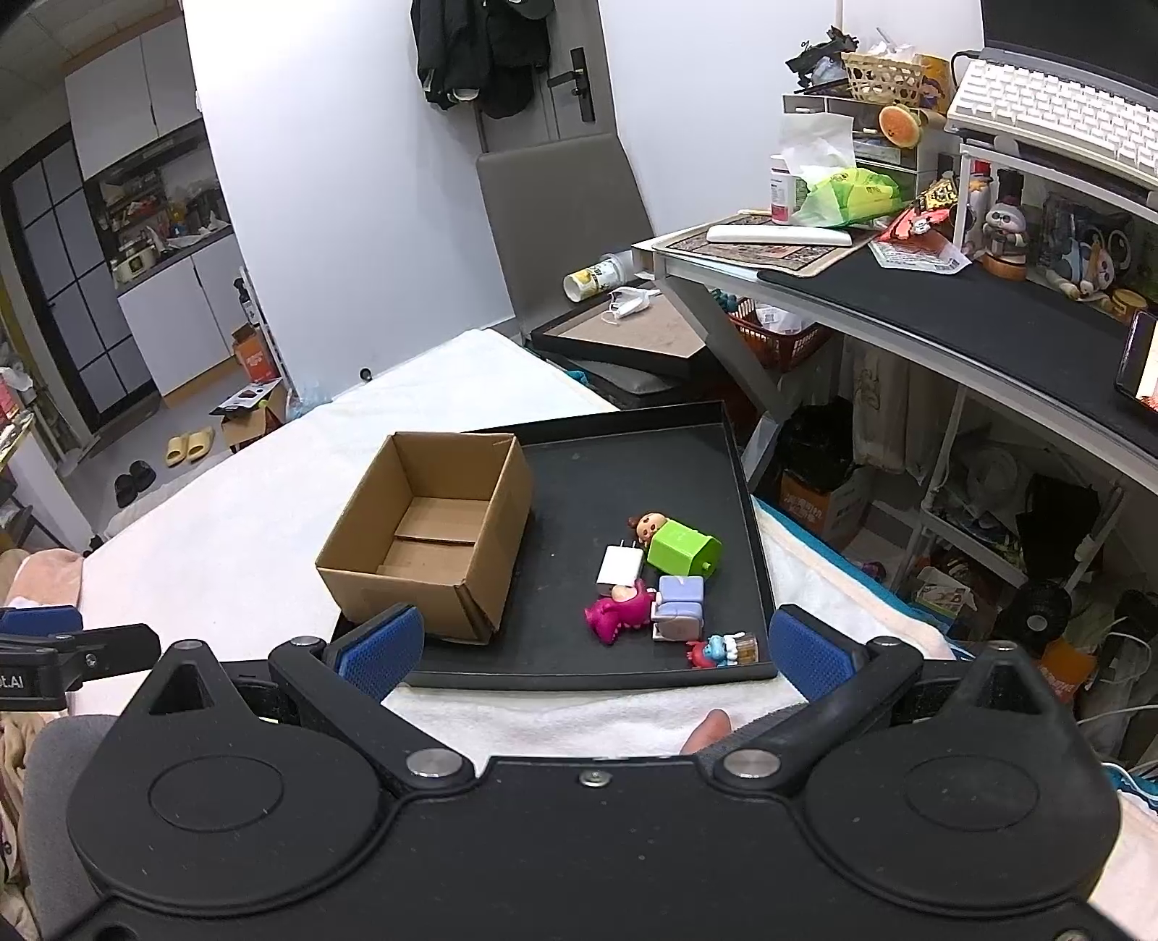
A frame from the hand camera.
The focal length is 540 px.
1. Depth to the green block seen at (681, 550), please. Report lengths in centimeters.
48.0
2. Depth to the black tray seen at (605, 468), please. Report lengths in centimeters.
64.8
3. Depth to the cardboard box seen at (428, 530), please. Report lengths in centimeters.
59.5
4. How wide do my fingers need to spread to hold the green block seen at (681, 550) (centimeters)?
4.5
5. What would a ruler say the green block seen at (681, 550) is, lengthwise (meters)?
0.065
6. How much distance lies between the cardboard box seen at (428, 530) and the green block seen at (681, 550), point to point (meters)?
0.292
